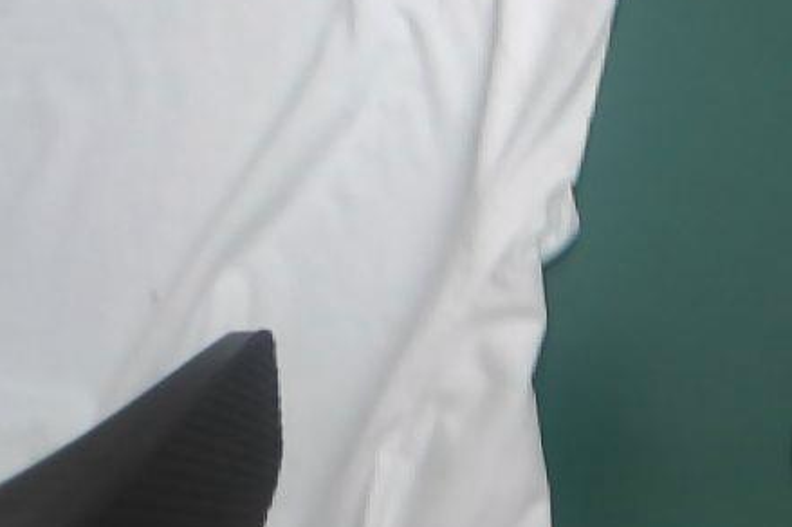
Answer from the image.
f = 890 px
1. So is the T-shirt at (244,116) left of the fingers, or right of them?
left
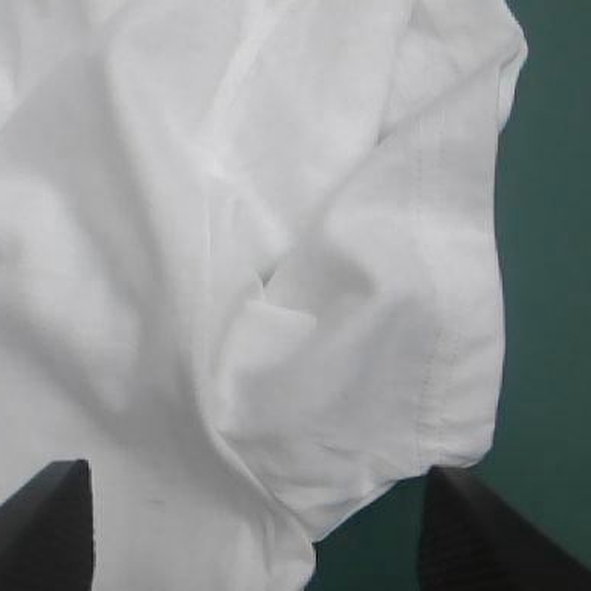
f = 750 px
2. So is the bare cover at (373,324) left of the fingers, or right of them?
right
